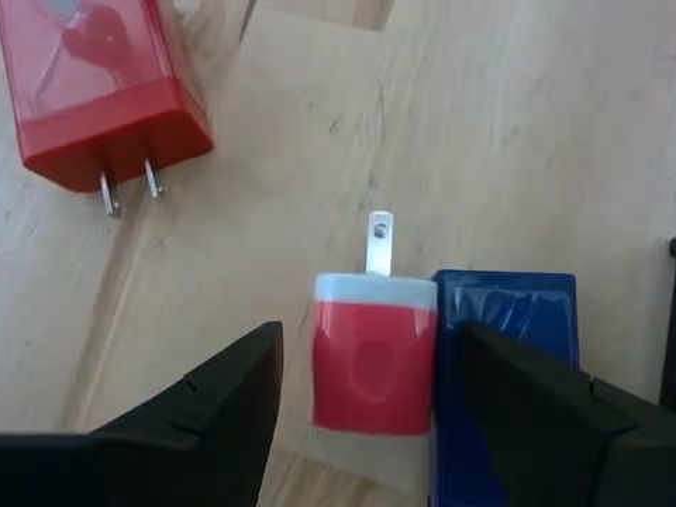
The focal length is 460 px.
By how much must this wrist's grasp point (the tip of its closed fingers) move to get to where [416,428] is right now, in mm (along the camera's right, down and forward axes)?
(8, 17, -12)

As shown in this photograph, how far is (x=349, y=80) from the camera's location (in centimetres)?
13.6

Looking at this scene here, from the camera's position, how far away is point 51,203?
138mm

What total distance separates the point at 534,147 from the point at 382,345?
74 mm

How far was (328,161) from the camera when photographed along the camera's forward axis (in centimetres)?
13.2

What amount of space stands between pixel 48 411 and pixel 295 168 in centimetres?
9.7

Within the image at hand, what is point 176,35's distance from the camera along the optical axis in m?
0.132

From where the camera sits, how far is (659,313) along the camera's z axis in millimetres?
120

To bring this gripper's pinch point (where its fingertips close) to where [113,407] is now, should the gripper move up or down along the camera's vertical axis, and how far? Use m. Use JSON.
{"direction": "down", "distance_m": 0.022}

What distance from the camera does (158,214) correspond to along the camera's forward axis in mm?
134

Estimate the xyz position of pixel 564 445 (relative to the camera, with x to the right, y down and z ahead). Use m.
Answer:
(0.033, 0.029, 0.067)

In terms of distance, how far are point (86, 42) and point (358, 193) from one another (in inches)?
3.12

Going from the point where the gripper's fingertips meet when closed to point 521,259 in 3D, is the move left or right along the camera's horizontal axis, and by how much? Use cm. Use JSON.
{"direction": "right", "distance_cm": 4.0}

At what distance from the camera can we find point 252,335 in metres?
0.094

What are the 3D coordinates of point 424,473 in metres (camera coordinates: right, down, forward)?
(0.023, 0.058, 0.119)

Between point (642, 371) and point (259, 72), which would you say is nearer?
point (642, 371)

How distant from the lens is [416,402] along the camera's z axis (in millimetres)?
97

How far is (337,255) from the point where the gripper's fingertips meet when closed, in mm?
28

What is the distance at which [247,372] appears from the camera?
3.00 inches

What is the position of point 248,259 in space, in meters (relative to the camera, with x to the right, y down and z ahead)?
(-0.025, 0.002, 0.129)

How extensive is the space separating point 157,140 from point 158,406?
79mm

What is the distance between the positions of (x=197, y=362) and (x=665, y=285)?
0.127 metres

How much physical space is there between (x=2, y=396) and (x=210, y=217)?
0.078 m

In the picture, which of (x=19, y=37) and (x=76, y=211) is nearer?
(x=19, y=37)
